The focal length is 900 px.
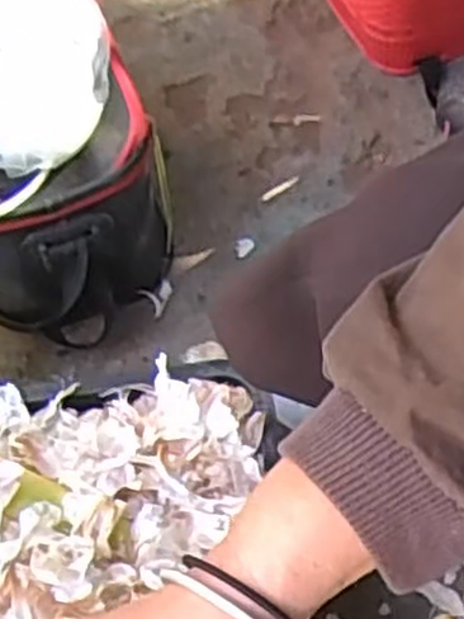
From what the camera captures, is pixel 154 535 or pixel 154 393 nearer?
pixel 154 535

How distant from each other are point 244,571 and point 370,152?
775 millimetres

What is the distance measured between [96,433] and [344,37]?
618 millimetres

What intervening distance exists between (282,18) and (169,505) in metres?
0.69

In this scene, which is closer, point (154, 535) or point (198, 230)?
point (154, 535)

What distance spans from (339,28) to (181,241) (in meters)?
0.34

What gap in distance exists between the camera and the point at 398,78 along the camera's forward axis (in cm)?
105.6

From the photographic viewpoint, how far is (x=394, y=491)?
0.29 m

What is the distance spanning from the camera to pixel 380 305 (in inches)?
12.75

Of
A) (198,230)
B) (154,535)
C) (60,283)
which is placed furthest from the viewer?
(198,230)

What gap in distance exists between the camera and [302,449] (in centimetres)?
30.1

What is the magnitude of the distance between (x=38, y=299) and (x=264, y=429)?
287 millimetres

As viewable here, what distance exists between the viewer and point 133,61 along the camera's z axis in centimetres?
109.5

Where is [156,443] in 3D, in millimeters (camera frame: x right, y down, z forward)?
(-56, 100, 666)

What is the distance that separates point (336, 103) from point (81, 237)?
385mm

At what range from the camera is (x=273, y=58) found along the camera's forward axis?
1081mm

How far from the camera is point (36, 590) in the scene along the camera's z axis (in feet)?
1.88

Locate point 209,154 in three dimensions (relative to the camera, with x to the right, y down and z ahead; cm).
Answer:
(-2.3, -16.1, 101.1)

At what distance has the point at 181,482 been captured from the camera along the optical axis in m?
0.64

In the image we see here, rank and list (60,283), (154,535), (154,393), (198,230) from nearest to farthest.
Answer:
1. (154,535)
2. (154,393)
3. (60,283)
4. (198,230)

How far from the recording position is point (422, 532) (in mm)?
294

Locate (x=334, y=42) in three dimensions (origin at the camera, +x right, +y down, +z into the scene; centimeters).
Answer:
(11.8, -29.8, 109.2)

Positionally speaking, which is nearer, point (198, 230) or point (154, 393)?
point (154, 393)
